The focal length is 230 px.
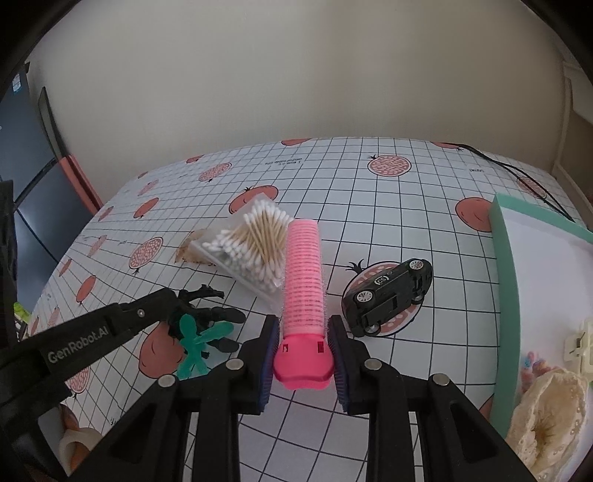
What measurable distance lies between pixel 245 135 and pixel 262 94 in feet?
0.427

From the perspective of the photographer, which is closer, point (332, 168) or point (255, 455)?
point (255, 455)

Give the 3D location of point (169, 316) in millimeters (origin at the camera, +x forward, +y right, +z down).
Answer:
(149, -99, 41)

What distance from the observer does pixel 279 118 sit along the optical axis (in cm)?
46.5

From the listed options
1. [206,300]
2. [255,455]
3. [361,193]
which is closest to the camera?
[255,455]

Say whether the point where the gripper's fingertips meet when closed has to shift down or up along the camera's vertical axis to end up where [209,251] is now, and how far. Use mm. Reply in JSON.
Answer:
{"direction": "up", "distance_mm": 45}

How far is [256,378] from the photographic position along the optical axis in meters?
0.072

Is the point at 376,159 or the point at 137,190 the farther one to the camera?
the point at 137,190

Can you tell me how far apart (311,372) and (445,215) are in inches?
8.44

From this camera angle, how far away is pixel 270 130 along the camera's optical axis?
19.49 inches

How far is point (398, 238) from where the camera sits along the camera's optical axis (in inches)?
7.96

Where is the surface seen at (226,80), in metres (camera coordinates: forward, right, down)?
(0.406, -0.182, -0.445)

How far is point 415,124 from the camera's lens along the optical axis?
374mm

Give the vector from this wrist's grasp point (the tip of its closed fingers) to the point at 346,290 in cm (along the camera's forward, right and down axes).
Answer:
(5.0, 3.6, -1.3)

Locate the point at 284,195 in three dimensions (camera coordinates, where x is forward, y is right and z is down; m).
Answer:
(0.289, -0.020, -0.086)

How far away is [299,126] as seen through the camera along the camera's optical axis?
1.535 ft

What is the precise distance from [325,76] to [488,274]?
0.461 metres

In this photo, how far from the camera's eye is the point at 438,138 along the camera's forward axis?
1.227ft

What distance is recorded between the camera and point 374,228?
217 millimetres

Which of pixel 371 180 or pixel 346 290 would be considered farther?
pixel 371 180

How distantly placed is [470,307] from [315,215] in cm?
18.2

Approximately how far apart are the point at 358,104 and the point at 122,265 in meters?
0.539

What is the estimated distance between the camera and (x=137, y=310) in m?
0.119

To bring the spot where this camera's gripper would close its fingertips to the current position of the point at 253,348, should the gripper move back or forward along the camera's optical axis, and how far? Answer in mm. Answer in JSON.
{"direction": "back", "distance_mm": 41}

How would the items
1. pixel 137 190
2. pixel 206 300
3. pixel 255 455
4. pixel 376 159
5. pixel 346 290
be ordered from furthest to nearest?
pixel 137 190, pixel 376 159, pixel 206 300, pixel 346 290, pixel 255 455

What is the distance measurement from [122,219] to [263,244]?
0.457 m

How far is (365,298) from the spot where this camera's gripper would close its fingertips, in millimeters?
41
